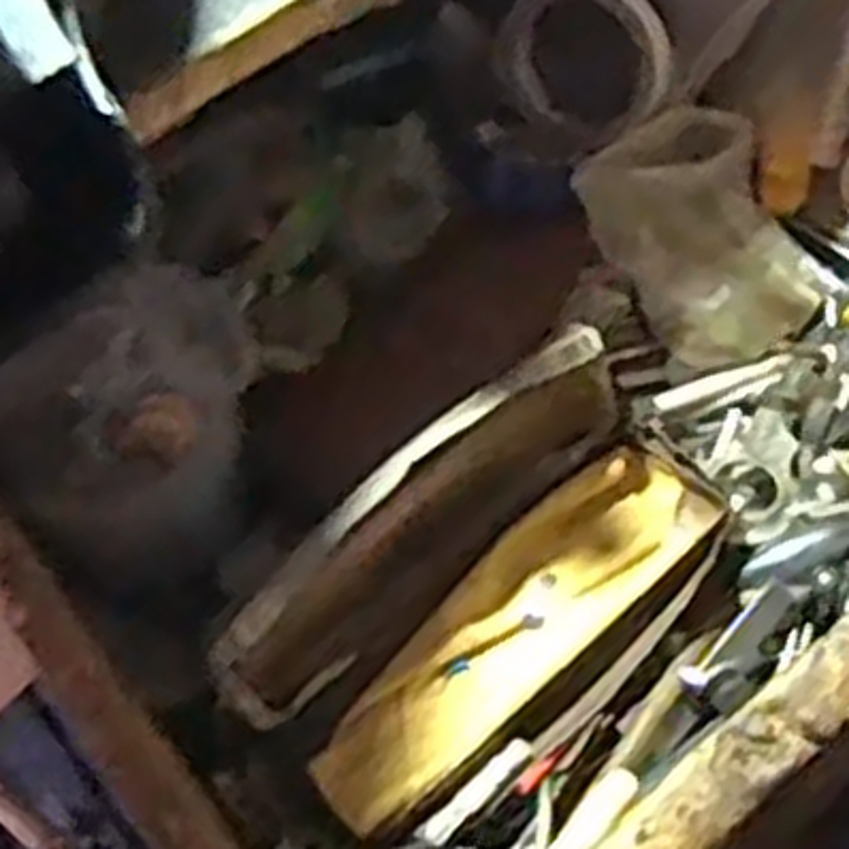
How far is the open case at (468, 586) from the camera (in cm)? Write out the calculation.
Opposite edges: (223, 709), (604, 349)
Real span ≈ 15.8 cm
Span in the image = √((604 − 223)² + (709 − 349)²) = 524 px
Focal length ≈ 1470 px
Depth = focal length × real span ÷ span in the image = 1470 × 15.8 ÷ 524 = 44.3 cm
